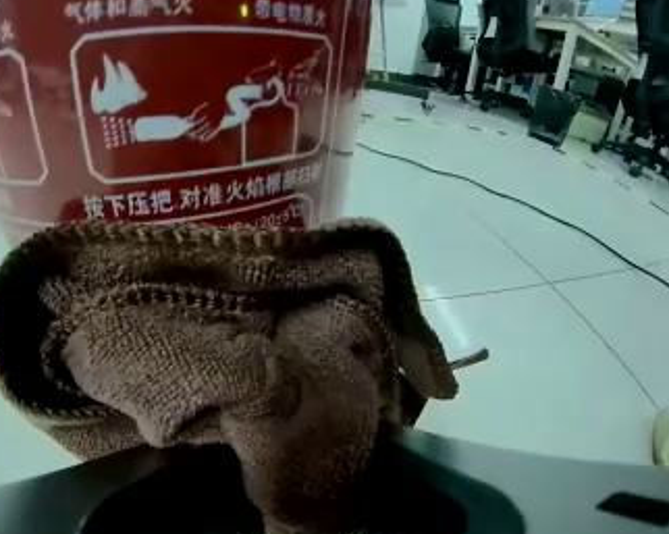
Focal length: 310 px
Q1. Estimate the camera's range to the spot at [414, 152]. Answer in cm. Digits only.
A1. 81

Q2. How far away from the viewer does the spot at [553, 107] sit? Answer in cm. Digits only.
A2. 131

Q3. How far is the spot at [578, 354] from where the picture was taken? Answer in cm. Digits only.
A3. 30

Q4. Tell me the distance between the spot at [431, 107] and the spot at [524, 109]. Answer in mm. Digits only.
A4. 1960

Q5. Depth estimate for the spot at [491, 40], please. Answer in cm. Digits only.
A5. 183

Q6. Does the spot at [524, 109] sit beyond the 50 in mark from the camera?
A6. yes

